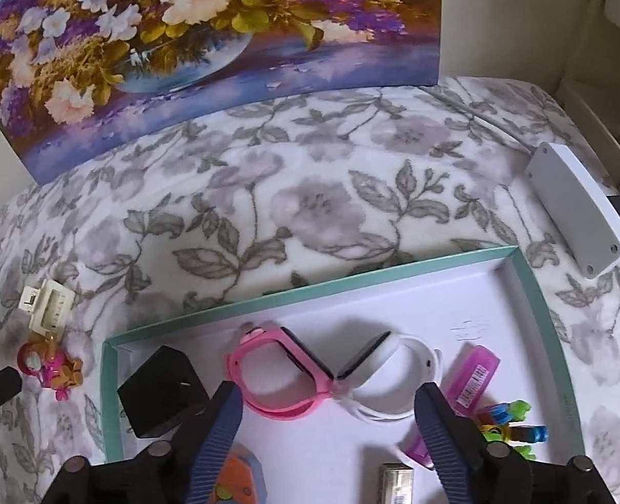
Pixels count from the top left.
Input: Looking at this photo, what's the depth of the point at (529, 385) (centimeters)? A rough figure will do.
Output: 16 centimeters
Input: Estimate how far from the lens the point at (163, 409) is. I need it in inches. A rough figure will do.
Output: 6 inches
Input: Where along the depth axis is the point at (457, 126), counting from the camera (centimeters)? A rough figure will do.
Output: 28 centimeters
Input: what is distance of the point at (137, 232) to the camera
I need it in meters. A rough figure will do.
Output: 0.26 meters
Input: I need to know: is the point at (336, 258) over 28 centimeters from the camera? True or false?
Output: false
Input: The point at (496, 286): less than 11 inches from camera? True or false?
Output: true
